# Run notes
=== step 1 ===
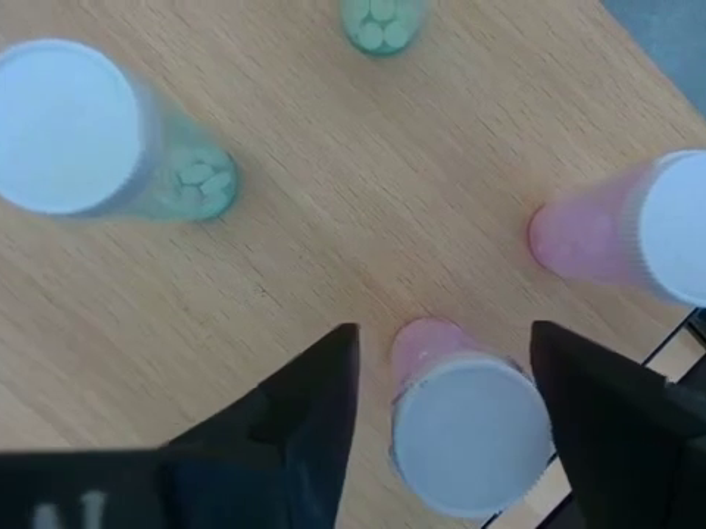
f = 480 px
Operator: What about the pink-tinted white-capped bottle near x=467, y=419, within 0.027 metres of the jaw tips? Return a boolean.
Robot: False
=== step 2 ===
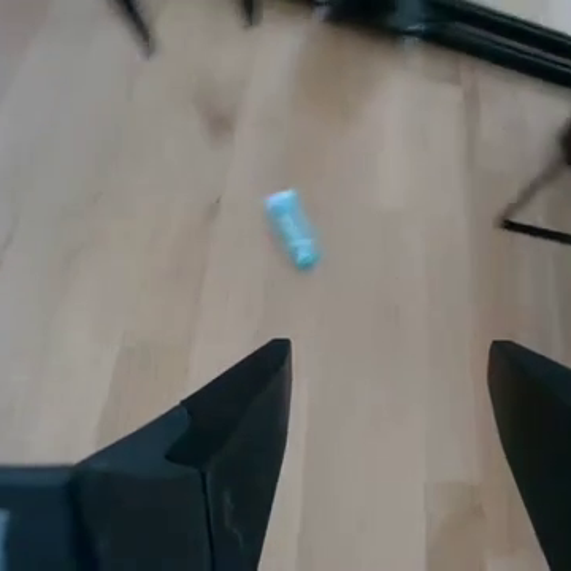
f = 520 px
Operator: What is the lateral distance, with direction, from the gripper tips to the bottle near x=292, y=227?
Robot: 0.052 metres left
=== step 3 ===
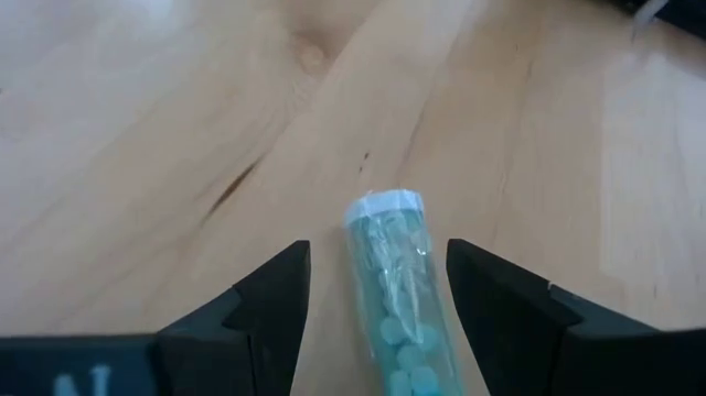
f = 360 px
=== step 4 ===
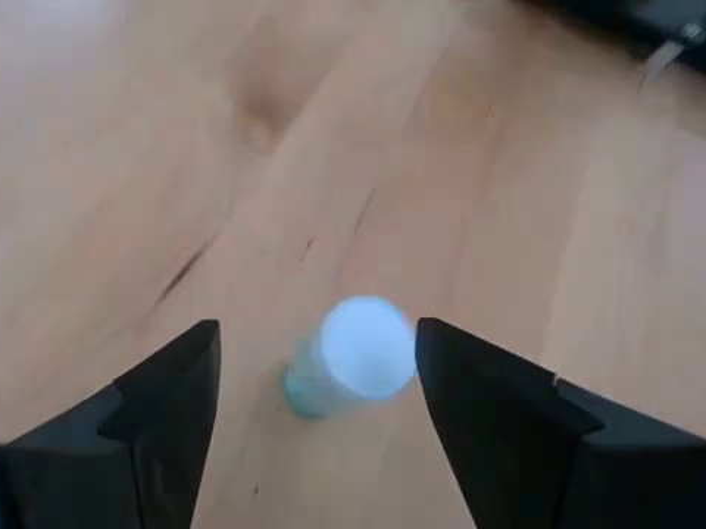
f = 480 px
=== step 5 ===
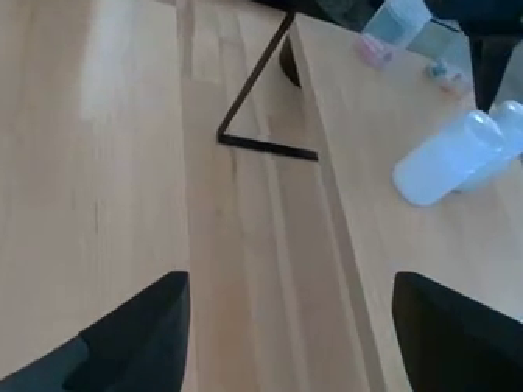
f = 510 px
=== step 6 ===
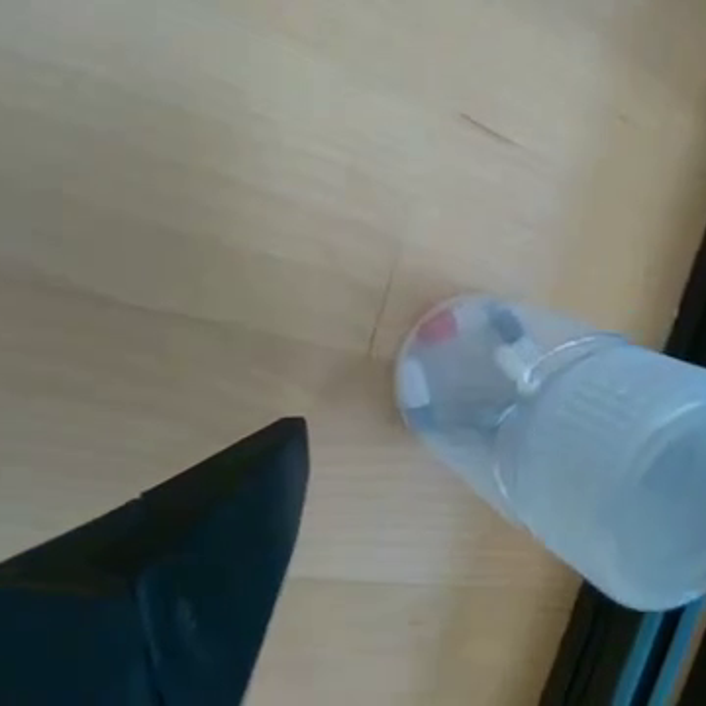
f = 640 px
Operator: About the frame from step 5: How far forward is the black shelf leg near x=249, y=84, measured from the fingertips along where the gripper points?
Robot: 0.347 metres
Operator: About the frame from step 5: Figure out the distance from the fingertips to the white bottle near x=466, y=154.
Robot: 0.219 metres
